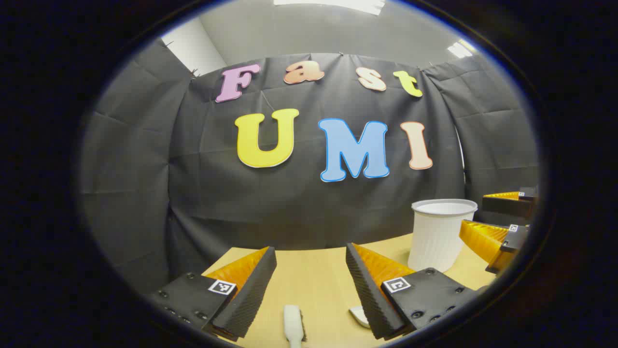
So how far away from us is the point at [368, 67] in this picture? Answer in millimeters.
605 mm

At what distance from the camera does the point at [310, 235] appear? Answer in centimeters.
58.6 cm

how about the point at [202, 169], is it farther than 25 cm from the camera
Yes

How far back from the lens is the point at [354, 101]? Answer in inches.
23.5 in

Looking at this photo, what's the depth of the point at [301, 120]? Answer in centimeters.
59.9 cm

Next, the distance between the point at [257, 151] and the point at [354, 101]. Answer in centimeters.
49.5 cm

